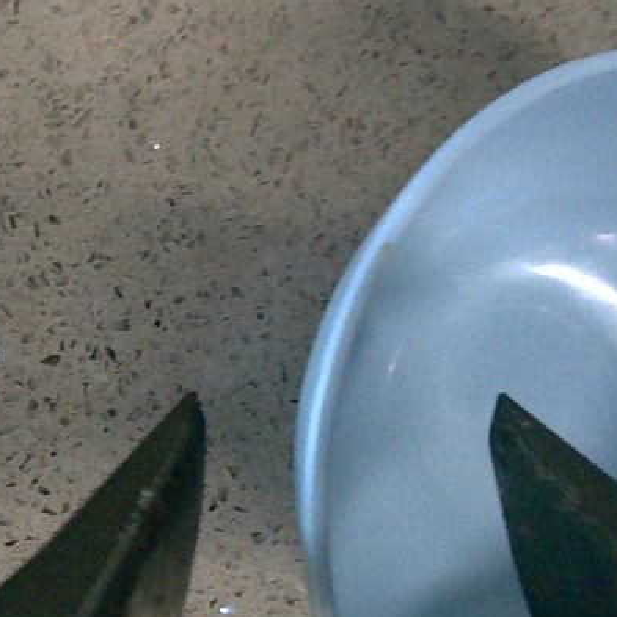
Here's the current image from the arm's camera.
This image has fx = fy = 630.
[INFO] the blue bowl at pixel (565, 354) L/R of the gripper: Right.
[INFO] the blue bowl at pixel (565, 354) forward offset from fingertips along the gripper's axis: 0.037 metres.
